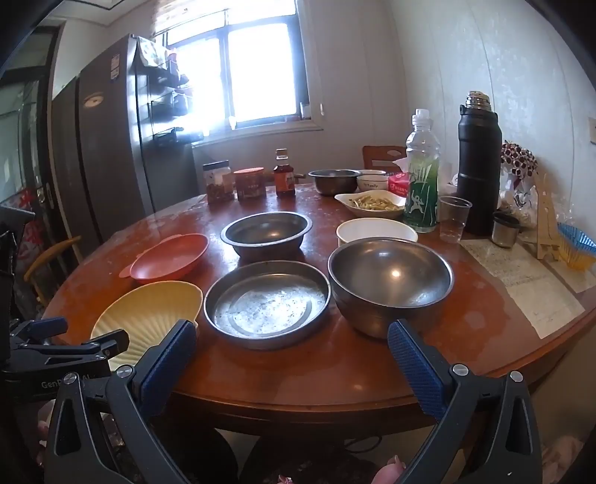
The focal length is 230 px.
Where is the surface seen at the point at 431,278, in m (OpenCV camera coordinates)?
(0.134, 0.023, 0.196)

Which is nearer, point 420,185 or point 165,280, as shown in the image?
point 165,280

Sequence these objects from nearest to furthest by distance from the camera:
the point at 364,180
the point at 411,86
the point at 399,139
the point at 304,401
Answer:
the point at 304,401, the point at 364,180, the point at 411,86, the point at 399,139

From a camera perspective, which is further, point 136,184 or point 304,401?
point 136,184

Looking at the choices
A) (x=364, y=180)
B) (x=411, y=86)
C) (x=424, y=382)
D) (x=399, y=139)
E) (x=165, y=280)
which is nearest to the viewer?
(x=424, y=382)

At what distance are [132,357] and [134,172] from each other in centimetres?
105.5

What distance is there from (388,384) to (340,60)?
1735 millimetres

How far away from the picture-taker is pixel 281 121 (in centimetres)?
139.0

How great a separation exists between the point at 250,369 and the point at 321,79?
164.5 cm

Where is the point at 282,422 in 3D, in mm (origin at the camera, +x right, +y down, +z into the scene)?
(-9, 133, 147)

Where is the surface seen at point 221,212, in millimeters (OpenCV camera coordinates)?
(-210, -121, 630)

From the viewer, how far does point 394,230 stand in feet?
1.062

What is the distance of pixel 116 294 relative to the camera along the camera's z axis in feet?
0.952

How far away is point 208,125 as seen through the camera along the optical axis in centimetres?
139.5

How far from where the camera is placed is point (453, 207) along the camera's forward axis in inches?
12.16

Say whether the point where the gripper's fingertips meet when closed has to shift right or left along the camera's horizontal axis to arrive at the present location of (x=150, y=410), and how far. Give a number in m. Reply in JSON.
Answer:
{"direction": "left", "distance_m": 0.052}

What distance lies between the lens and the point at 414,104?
1121 millimetres

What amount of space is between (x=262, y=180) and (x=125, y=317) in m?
0.597

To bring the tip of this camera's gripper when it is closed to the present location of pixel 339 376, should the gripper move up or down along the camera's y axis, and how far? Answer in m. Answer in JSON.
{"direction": "down", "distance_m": 0.064}

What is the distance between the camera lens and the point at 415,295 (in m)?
0.200

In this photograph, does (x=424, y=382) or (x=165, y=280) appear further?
(x=165, y=280)

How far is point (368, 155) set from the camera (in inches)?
48.41

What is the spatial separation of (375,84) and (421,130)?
51.96 inches

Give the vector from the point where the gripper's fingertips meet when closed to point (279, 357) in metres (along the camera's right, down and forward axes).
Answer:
(-0.015, 0.055, 0.062)

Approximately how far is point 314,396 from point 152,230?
61.0cm

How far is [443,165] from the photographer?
0.409m

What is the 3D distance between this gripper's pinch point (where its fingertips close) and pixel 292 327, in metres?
0.098
